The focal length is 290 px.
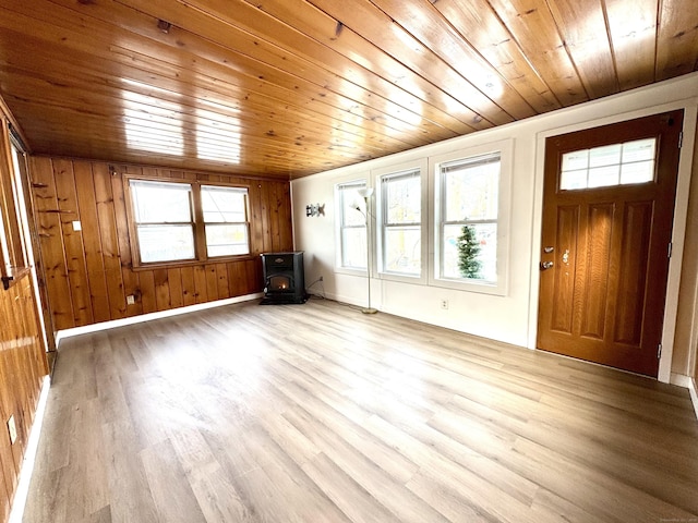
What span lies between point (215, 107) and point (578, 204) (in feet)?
10.3

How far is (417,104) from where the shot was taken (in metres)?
2.32

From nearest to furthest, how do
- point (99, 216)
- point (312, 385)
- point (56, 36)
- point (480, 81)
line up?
1. point (56, 36)
2. point (480, 81)
3. point (312, 385)
4. point (99, 216)

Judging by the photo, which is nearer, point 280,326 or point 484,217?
point 484,217

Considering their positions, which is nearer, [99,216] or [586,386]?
[586,386]

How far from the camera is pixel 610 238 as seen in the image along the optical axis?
94.1 inches

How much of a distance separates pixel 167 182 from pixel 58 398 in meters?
3.12

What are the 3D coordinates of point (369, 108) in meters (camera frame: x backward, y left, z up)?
(-2.38, -0.17, 1.26)

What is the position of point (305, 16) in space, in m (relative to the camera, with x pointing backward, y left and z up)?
(-1.35, 0.20, 1.13)

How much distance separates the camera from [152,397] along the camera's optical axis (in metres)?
2.26

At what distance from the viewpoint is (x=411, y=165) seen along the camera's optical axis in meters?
3.75

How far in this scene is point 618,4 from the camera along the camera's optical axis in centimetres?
134

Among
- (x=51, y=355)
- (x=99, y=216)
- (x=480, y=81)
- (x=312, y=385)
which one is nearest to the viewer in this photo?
(x=480, y=81)

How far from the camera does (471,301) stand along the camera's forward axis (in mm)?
3326

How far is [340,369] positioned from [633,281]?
2500mm

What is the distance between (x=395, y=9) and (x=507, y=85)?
1.18 meters

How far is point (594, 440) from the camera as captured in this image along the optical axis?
1.68 m

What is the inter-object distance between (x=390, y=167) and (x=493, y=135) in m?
1.35

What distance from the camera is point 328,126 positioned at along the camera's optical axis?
2.81 m

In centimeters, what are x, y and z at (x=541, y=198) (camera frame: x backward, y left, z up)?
(-273, -181, 59)

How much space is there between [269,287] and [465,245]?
10.6 feet

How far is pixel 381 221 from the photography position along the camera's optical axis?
427 centimetres

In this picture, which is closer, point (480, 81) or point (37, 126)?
point (480, 81)
